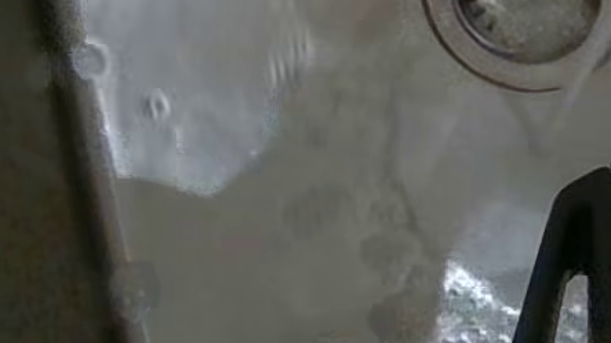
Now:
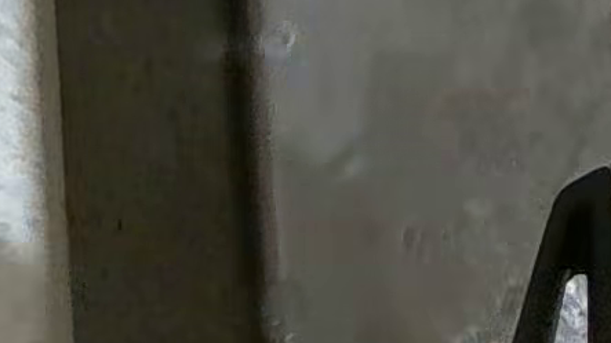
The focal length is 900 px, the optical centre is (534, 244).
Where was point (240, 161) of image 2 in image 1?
[71, 154]
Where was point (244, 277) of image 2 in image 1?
[89, 262]
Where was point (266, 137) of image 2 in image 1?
[96, 128]
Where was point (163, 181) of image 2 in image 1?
out of view
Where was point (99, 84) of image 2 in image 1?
out of view
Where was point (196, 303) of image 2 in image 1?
[30, 280]
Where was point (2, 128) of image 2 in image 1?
out of view
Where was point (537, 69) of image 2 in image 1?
[352, 33]
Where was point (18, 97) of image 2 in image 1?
out of view
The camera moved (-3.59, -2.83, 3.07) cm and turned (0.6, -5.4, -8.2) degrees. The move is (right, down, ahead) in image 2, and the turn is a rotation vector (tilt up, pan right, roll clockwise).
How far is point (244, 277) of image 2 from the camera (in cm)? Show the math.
In image 1: (89, 262)
Lens distortion: small
Corrected for the turn = (89, 262) rotated by (-0.6, 5.4, 8.2) degrees = (191, 215)
Disparity in y = 215 - 277 = -62 px
Pixels from centre = 215 - 244 = -29 px
Depth = (focal length * move down - pixels from centre * move ahead) / disparity = (900 * (-2.83) - (-29) * 3.07) / (-62) = (-2547 - (-89.03)) / (-62) = -2457.97 / (-62) = 39.6 cm
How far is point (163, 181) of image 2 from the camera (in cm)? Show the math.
In image 1: out of view, so can't triangulate
Depth by eye ≈ 28.8 cm
